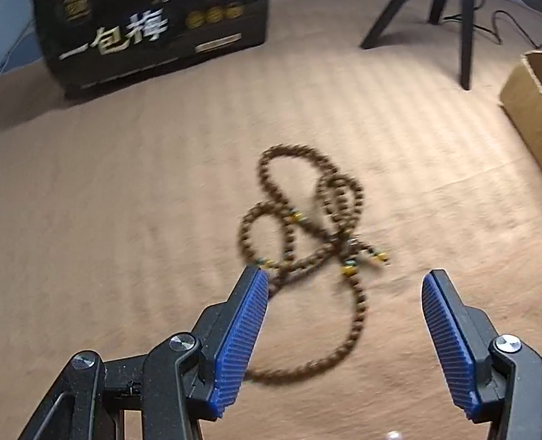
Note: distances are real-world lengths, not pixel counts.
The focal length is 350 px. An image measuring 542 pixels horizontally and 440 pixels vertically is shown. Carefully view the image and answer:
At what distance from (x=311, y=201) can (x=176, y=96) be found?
171 millimetres

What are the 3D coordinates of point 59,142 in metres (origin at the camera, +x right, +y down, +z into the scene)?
(-0.212, -0.068, 0.291)

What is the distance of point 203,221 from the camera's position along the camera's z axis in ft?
0.80

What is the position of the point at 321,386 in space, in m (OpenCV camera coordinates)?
(0.025, 0.098, 0.187)

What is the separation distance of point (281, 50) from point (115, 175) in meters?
0.21

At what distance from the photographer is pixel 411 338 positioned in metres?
0.19

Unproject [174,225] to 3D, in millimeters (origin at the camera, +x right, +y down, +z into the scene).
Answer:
(-69, 4, 244)

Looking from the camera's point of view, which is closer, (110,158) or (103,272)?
(103,272)

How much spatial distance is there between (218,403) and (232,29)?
335 millimetres

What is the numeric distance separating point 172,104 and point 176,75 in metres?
0.04

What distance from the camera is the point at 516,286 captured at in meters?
0.20

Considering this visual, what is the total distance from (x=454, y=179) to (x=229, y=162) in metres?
0.18

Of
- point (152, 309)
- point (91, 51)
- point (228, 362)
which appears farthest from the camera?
point (91, 51)

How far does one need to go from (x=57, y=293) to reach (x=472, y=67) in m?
0.46

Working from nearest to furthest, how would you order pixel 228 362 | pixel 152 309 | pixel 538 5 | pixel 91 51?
pixel 228 362, pixel 152 309, pixel 91 51, pixel 538 5

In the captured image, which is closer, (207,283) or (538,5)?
(207,283)

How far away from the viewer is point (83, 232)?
0.24 m

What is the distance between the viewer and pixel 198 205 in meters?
0.25

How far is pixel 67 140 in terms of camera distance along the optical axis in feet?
0.96

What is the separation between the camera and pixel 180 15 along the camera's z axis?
28.5cm

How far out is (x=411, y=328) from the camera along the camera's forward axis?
19.7 centimetres

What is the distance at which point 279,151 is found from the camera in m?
0.27
